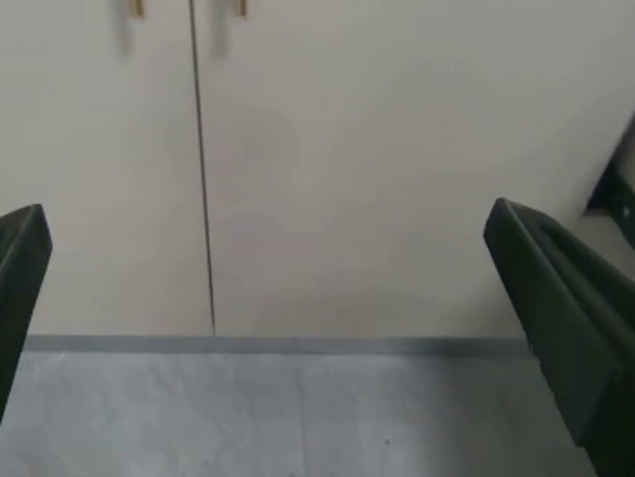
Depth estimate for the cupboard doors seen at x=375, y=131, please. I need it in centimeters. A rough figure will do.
61 centimeters or so.

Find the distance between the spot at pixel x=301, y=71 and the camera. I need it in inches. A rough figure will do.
22 inches, roughly.

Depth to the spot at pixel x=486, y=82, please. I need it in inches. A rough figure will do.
23 inches from the camera.

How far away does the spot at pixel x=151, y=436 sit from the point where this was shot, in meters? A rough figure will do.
About 0.83 meters from the camera.

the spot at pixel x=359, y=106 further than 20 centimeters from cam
Yes.

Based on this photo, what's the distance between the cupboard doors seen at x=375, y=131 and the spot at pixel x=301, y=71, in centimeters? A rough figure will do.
~10 centimeters

